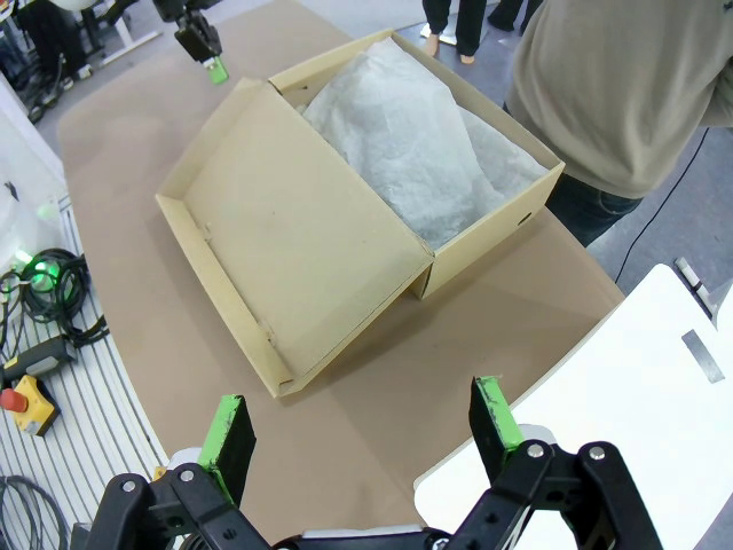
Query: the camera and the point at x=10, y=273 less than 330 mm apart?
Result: no
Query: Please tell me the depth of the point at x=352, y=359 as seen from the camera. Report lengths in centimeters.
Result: 46.7 cm
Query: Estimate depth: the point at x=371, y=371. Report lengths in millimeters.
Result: 457 mm
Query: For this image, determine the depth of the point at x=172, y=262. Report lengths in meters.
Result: 0.573 m
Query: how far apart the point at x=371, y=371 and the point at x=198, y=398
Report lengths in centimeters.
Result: 21.4 cm
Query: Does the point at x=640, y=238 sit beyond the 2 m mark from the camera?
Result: no
